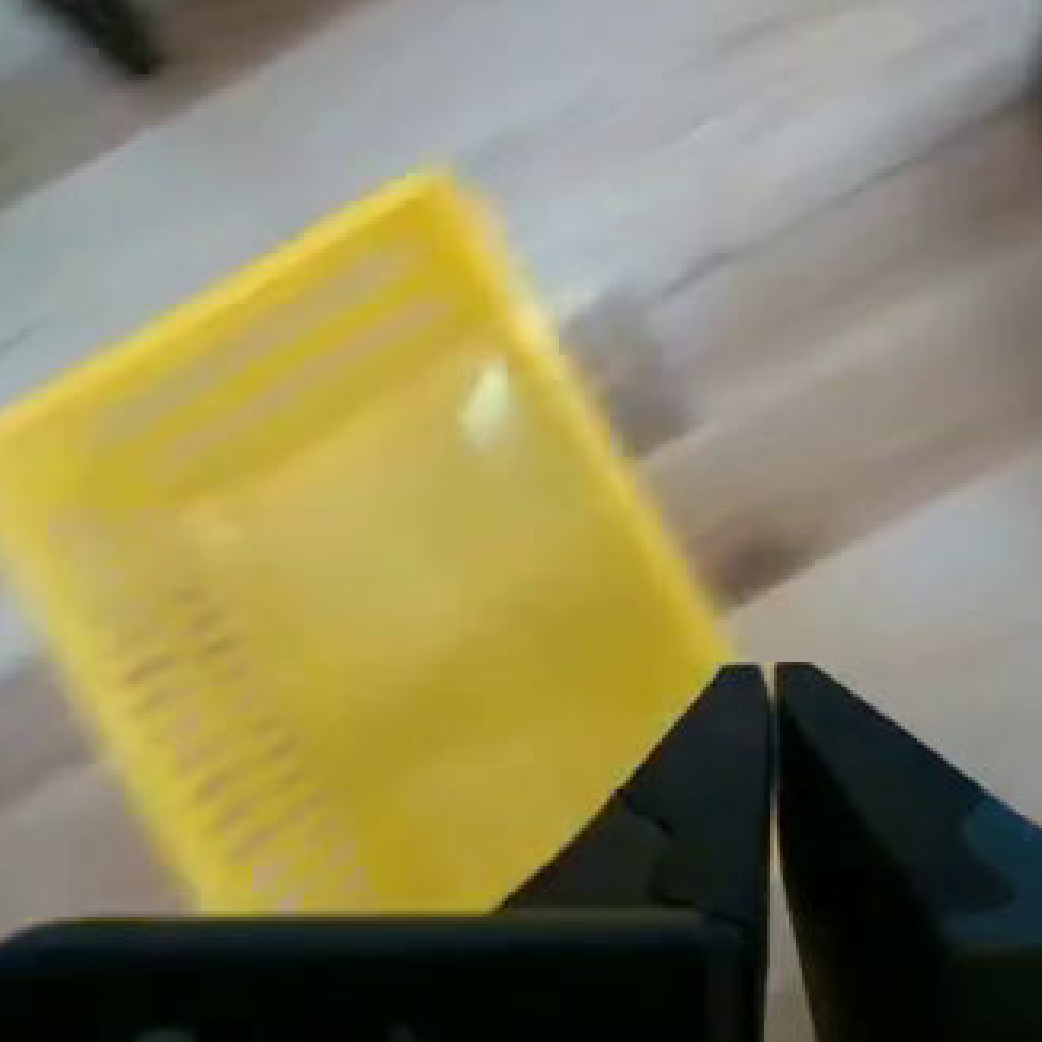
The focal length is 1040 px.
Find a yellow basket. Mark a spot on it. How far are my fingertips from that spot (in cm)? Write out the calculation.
Where the fingertips would meet: pixel (767, 712), depth ≈ 11.0 cm
Yellow basket: pixel (346, 567), depth ≈ 25.8 cm
Forward = object depth − fingertip depth = 25.8 − 11.0 = 14.8 cm
Right of the fingertips ≈ -9.1 cm
Down from the fingertips ≈ -1.0 cm
Distance = √(forward² + right² + down²) = √(14.8² + (-9.1)² + (-1.0)²) = 17.4 cm
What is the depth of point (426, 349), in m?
0.256
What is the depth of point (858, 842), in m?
0.073
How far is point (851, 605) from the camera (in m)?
0.256
